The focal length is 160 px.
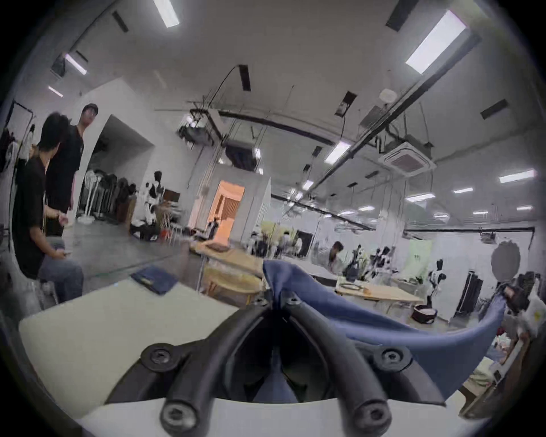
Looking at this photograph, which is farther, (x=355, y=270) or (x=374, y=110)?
(x=374, y=110)

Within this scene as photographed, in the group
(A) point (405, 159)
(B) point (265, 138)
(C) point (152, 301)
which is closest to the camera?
(C) point (152, 301)

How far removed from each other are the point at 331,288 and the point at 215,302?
1159mm

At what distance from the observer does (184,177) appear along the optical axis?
560.6cm

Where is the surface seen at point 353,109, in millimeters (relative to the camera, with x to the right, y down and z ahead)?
(2539, -3451, 3965)

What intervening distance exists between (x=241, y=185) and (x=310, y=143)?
12.263 feet

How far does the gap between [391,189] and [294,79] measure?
6.005 meters

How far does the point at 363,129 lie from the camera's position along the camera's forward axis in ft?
14.957

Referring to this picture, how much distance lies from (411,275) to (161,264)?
6.487 m

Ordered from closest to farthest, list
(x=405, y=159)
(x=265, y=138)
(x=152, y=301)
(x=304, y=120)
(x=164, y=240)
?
(x=152, y=301) → (x=405, y=159) → (x=164, y=240) → (x=304, y=120) → (x=265, y=138)

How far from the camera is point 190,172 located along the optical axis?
5.859 meters

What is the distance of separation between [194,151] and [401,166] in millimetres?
6931

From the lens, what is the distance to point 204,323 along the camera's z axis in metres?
0.712

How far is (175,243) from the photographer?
373.6cm

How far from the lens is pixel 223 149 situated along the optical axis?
645.1cm

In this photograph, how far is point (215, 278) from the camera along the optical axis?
1.709 metres

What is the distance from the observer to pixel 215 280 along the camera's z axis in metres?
1.635

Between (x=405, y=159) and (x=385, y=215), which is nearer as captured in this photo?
(x=405, y=159)

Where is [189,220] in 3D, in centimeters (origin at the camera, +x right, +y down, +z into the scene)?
(-318.6, 5.1, 565.1)

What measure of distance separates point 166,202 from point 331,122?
6.304 meters

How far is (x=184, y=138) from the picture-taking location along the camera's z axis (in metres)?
5.197

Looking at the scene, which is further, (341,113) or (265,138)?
(265,138)

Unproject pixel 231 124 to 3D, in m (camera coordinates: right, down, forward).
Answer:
(-1.711, -3.842, 5.712)
